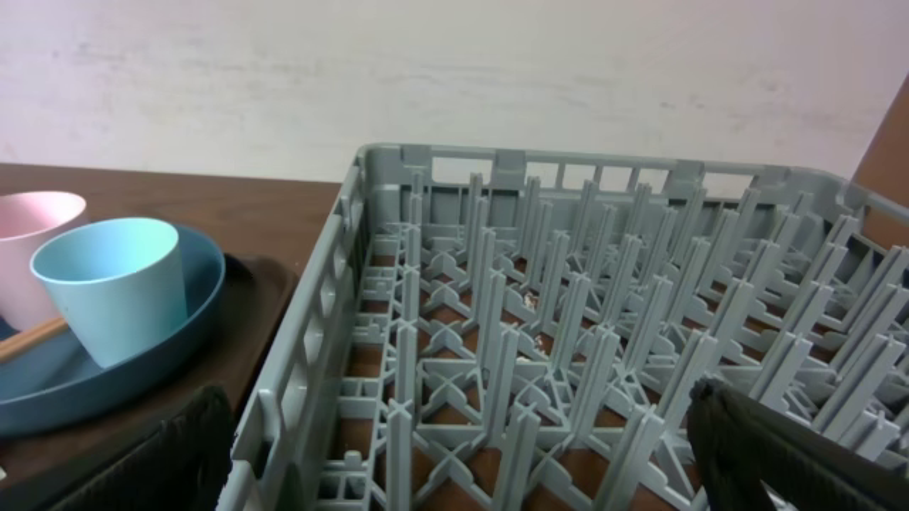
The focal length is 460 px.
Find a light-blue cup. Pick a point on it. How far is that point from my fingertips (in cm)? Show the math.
Where the fingertips would meet: pixel (449, 422), depth ≈ 9.5 cm
Light-blue cup: pixel (115, 281), depth ≈ 25.9 cm
Forward = object depth − fingertip depth = 25.9 − 9.5 = 16.4 cm
Right of the fingertips ≈ -18.9 cm
Down from the fingertips ≈ -1.9 cm
Distance = √(forward² + right² + down²) = √(16.4² + (-18.9)² + (-1.9)²) = 25.1 cm
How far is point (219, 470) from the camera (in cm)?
9.0
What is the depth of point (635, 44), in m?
0.524
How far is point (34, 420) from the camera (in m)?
0.252
